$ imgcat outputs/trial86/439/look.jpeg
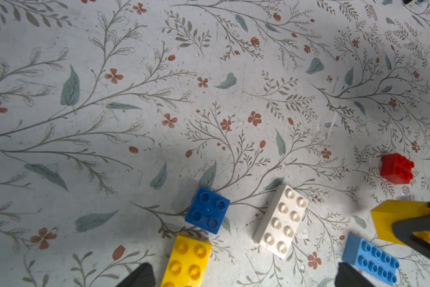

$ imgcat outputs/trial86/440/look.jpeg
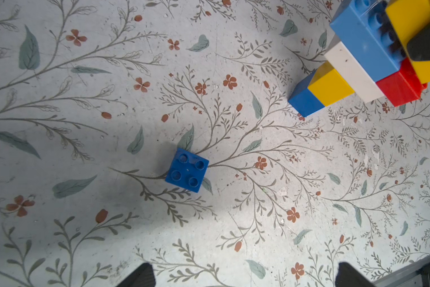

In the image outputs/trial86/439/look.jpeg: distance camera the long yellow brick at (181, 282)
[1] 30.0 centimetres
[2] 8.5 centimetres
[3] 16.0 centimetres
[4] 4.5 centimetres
3
